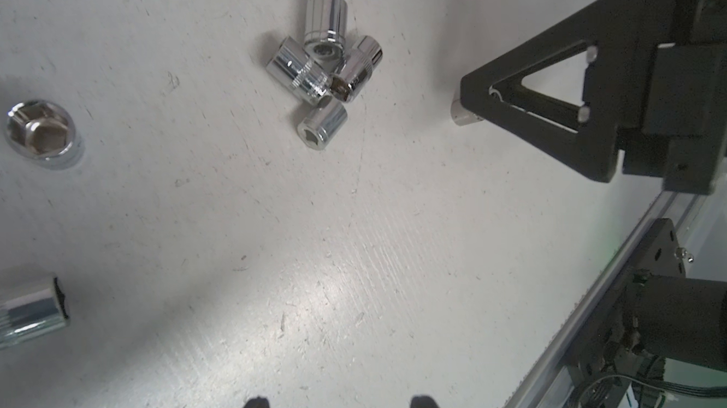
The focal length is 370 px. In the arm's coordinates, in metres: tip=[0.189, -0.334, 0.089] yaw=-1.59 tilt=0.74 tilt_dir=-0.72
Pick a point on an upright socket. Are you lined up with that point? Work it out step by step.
Upright socket: pixel (43, 132)
Where the gripper would land, going straight down: (229, 329)
Gap right in the picture ~ -0.063 m
Gap up in the picture ~ 0.067 m
Picture right, in the arm's axes = (cos(yaw), sin(yaw)) = (cos(-1.59), sin(-1.59)) = (-0.019, -1.000)
Picture up, in the arm's axes = (-sin(yaw), cos(yaw)) = (1.000, -0.019)
Move = gap right * picture right + gap up * picture up = -0.063 * (-0.019, -1.000) + 0.067 * (1.000, -0.019) = (0.068, 0.062) m
Goal = tip + move = (0.189, -0.334) + (0.068, 0.062) = (0.257, -0.272) m
Distance to move = sqrt(0.068**2 + 0.062**2) = 0.092 m
Lined up (within 0.02 m)? 0.092 >= 0.02, so no
